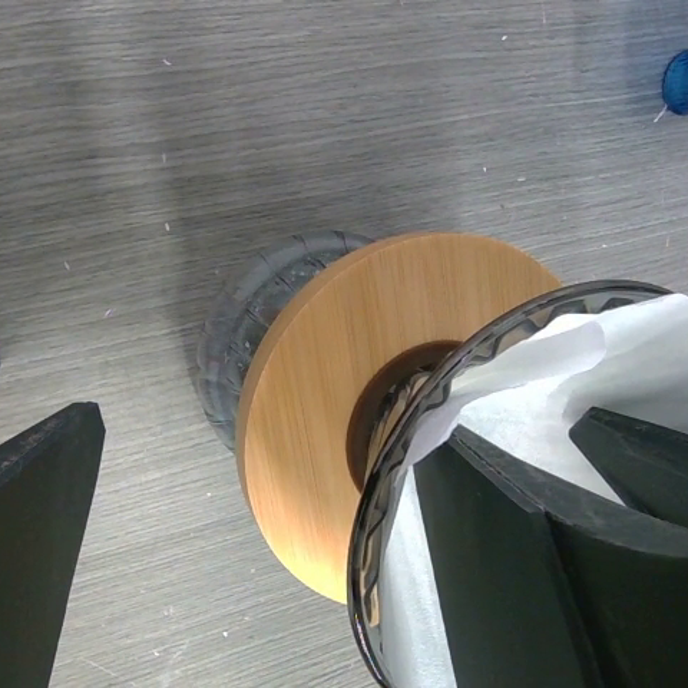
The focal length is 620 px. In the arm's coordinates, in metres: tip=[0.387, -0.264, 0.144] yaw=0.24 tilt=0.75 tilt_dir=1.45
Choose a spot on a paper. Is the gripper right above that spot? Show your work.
Paper: at (665, 361)
Where the gripper would land: (166, 341)
Gap right in the picture ≈ 0.088 m
Gap up in the picture ≈ 0.015 m, ignoring height (the point only appears below the landing spot because of the viewpoint)
Picture right, in the arm's axes = (cos(yaw), sin(yaw)) = (cos(0.24), sin(0.24)) = (0.971, 0.238)
Picture up, in the arm's axes = (-sin(yaw), cos(yaw)) = (-0.238, 0.971)
Move = gap right × picture right + gap up × picture up = 0.088 × (0.971, 0.238) + 0.015 × (-0.238, 0.971) = (0.082, 0.036) m
Goal = tip + move = (0.387, -0.264) + (0.082, 0.036) = (0.469, -0.228) m
Length of the move = √(0.082² + 0.036²) = 0.090 m
Lined up (within 0.02 m)? 0.090 ≥ 0.02, so no
